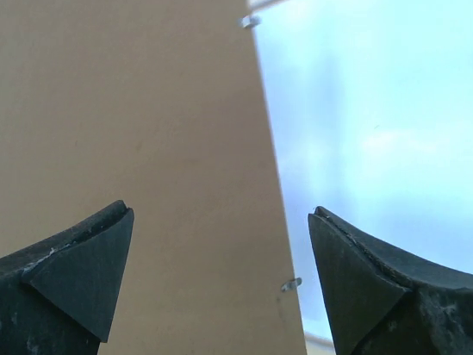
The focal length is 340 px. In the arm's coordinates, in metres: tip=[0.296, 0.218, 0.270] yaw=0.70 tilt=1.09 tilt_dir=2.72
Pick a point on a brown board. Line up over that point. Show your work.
Brown board: pixel (107, 85)
Going straight down, the gripper lands at: (386, 199)
Gap right in the image: about -0.117 m
Gap up in the image: about 0.087 m
Image right, in the arm's axes = (cos(yaw), sin(yaw)) = (cos(0.70), sin(0.70)) = (0.765, 0.644)
Image up, in the arm's axes = (-sin(yaw), cos(yaw)) = (-0.644, 0.765)
Move = gap right * image right + gap up * image up = -0.117 * (0.765, 0.644) + 0.087 * (-0.644, 0.765) = (-0.146, -0.009) m
New position = tip + move = (0.296, 0.218) + (-0.146, -0.009) = (0.150, 0.209) m
Distance to move = sqrt((-0.146)^2 + (-0.009)^2) = 0.146 m
Lined up before the move (within 0.02 m)? 0.146 >= 0.02, so no
